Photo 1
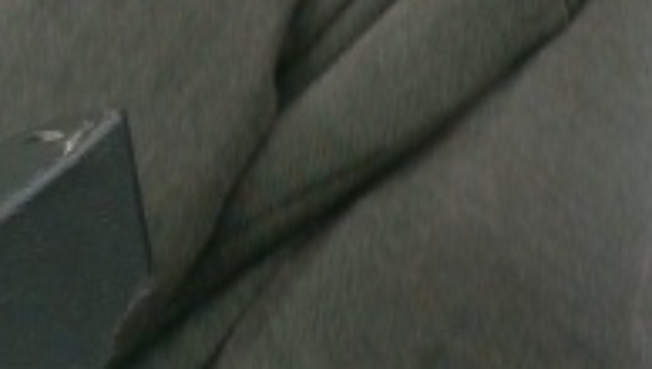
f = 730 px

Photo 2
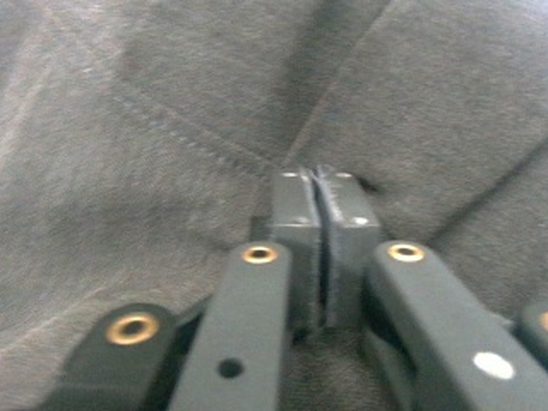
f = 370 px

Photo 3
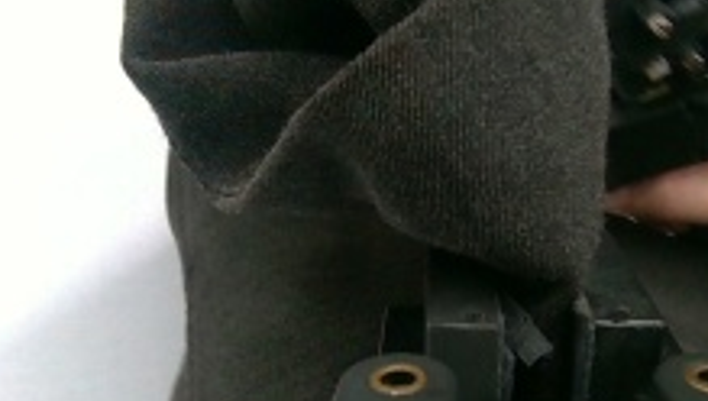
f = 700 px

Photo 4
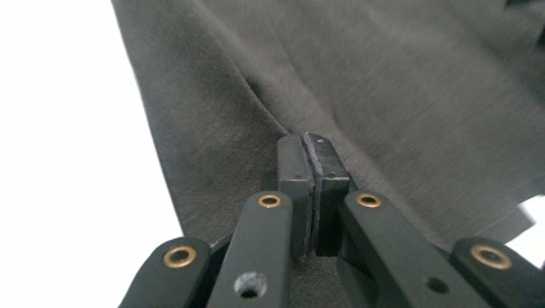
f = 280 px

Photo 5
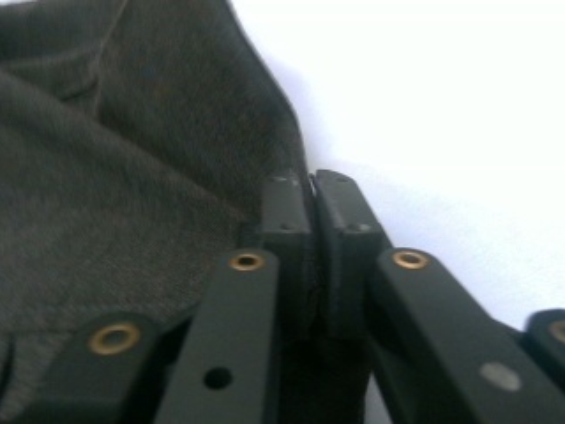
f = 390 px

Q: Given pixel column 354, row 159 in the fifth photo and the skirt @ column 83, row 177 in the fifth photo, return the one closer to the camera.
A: Going with pixel column 354, row 159 in the fifth photo.
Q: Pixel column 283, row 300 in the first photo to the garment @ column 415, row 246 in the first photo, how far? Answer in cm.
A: ~2.5 cm
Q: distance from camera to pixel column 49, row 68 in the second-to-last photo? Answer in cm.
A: I'd estimate 14.9 cm.
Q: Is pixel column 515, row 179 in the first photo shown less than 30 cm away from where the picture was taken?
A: Yes
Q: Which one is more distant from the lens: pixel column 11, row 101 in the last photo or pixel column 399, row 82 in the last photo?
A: Probably pixel column 11, row 101 in the last photo.
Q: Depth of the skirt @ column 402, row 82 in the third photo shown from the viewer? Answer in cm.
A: 7.6 cm from the camera.
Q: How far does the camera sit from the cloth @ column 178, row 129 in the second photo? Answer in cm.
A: About 12.3 cm from the camera.
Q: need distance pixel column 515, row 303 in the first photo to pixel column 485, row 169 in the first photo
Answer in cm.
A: About 2.4 cm apart.
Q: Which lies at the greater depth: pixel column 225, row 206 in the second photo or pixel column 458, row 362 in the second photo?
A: Pixel column 225, row 206 in the second photo is further away.
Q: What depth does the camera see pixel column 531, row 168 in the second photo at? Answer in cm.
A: 11.4 cm from the camera.
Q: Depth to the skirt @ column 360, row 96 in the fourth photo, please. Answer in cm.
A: That's 16.4 cm.
